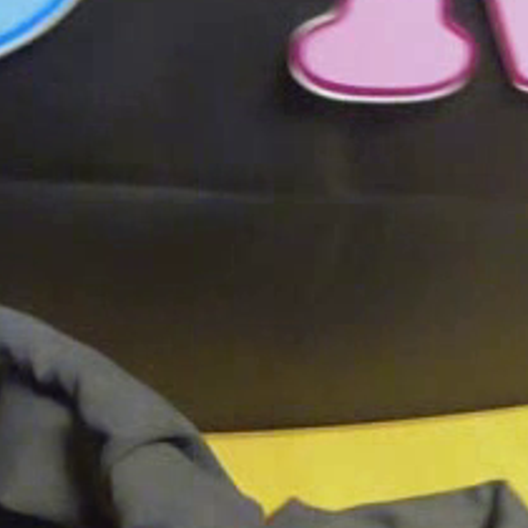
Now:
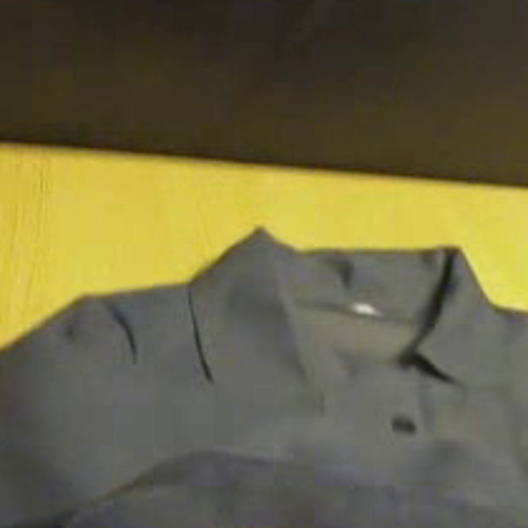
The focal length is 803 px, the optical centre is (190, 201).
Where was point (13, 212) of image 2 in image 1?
hidden
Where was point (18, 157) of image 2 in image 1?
hidden
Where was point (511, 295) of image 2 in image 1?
out of view
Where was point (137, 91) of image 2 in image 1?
[160, 371]
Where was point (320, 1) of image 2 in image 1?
[322, 260]
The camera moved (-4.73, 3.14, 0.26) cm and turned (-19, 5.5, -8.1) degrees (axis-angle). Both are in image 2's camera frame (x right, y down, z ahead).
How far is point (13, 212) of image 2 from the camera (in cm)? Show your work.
Match in image 1: hidden, so can't triangulate
Depth ≈ 58.6 cm
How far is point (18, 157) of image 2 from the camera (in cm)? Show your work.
Match in image 1: hidden, so can't triangulate
Depth ≈ 65.0 cm
